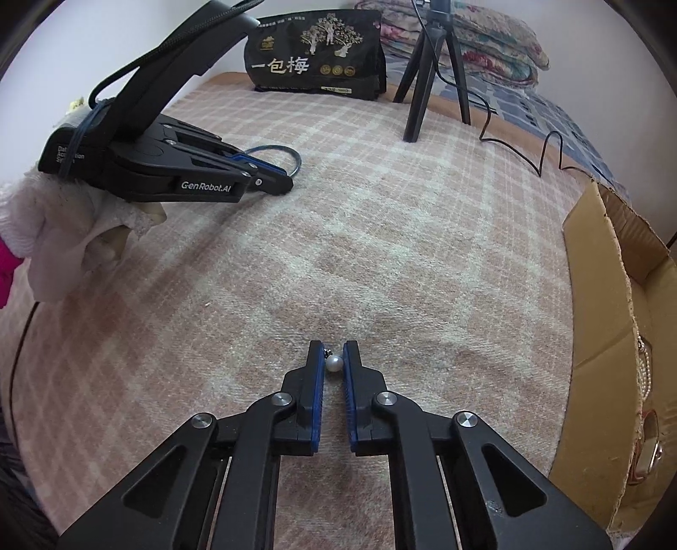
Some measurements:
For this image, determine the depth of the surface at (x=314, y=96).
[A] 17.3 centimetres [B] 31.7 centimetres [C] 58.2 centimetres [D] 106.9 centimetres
[B]
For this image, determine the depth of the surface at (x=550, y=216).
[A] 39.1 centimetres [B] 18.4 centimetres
[B]
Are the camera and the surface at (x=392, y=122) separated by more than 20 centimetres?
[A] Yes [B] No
[A]
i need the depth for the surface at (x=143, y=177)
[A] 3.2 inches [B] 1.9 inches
[A]
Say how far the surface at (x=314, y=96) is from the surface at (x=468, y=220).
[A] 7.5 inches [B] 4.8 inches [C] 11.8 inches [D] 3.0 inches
[C]
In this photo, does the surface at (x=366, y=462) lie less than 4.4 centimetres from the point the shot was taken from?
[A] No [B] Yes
[A]
